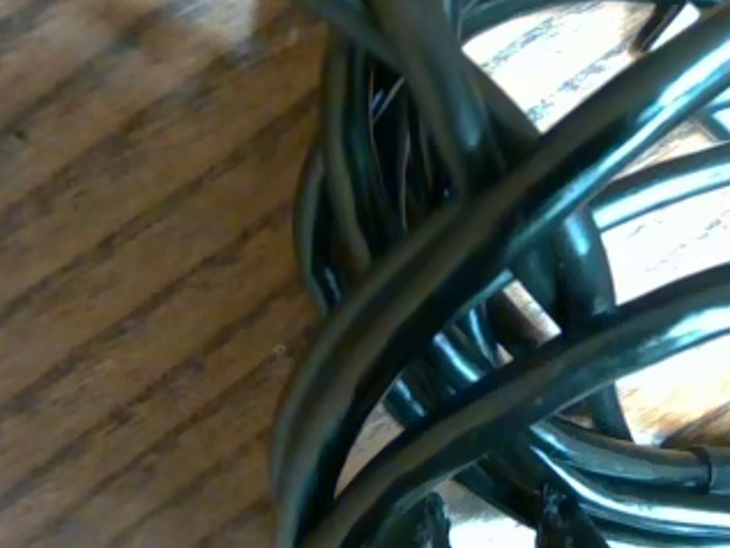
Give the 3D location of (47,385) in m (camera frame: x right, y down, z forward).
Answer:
(-0.032, 0.012, 0.084)

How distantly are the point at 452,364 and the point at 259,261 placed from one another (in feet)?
0.079

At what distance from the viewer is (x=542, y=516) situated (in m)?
0.085

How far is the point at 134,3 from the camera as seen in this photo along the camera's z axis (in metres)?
0.076

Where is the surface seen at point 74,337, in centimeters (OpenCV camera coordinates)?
(-2.9, 0.7, 8.3)

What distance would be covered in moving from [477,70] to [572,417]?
0.047 meters

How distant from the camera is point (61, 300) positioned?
0.082 m

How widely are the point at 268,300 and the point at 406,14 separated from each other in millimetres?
37

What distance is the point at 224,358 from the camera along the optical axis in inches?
3.42

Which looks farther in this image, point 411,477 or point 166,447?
point 166,447

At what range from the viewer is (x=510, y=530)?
100 millimetres

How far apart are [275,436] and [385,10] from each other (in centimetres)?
4.3

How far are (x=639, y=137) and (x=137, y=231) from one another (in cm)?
5.2

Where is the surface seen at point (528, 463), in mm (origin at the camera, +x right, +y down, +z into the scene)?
(18, 21, 81)

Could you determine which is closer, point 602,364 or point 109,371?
point 602,364

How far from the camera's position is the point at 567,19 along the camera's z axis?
83 millimetres

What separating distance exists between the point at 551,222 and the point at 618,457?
41 mm

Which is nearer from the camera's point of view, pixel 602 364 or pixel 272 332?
pixel 602 364

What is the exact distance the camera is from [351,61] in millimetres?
74

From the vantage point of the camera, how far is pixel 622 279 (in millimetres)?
94

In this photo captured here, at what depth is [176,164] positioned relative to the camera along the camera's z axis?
0.080 metres
